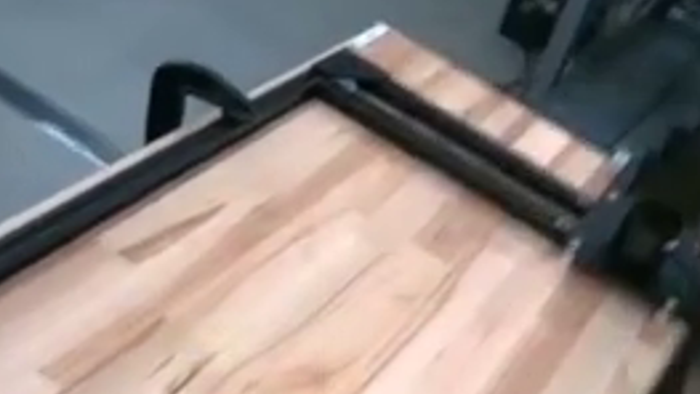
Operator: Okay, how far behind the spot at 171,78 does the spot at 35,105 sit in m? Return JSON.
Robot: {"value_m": 1.35}
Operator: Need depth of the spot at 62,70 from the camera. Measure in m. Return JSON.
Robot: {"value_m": 2.32}
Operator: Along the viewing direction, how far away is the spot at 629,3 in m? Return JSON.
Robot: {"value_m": 3.28}
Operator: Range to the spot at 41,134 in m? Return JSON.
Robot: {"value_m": 2.11}
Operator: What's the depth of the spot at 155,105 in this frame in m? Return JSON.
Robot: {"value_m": 0.85}
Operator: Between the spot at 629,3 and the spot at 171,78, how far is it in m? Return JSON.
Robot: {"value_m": 2.81}
